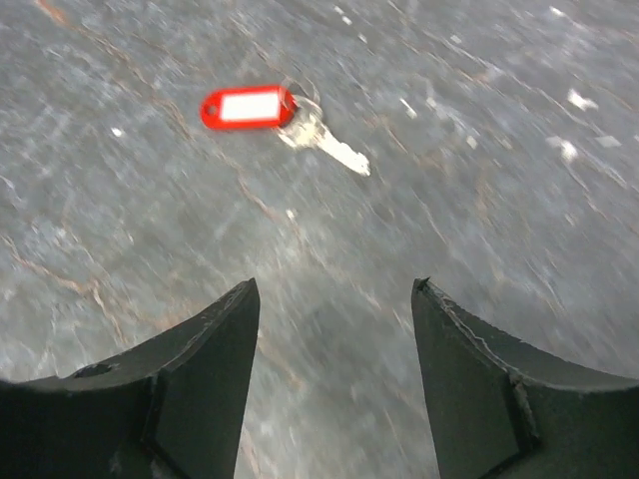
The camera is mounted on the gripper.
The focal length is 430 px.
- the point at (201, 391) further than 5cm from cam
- yes
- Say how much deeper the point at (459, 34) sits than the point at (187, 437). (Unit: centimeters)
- roughly 12.6cm
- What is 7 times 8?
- 56
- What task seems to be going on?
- The gripper seems to be about to pick up the tagged item.
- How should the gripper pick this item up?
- Gently, by the flat plastic tag.
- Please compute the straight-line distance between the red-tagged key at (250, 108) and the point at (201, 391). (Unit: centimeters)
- roughly 15.7cm
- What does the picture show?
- A key with a red tag lies on a grey, marble-patterned surface, with two black gripper fingers in the foreground.
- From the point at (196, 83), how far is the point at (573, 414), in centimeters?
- roughly 22.6cm
